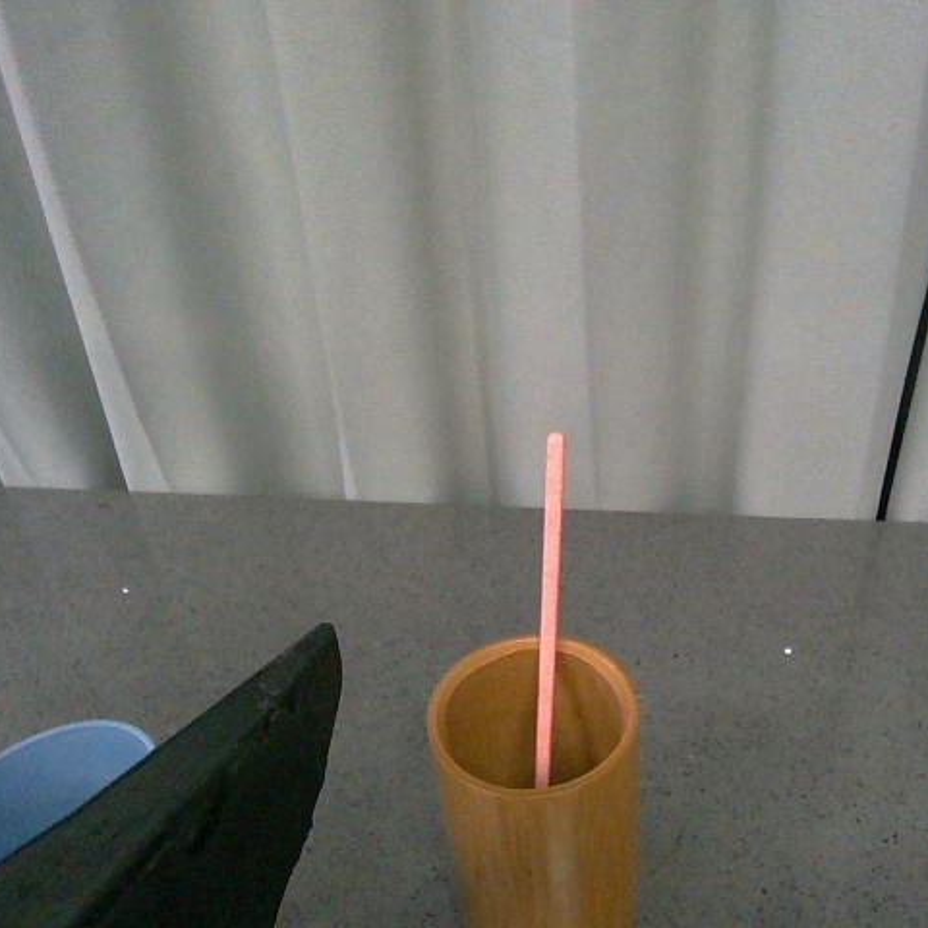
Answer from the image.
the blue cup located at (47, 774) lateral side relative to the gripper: left
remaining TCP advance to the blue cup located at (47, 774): 13.0cm
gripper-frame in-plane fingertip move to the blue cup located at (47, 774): 22.5cm left, 19.1cm down
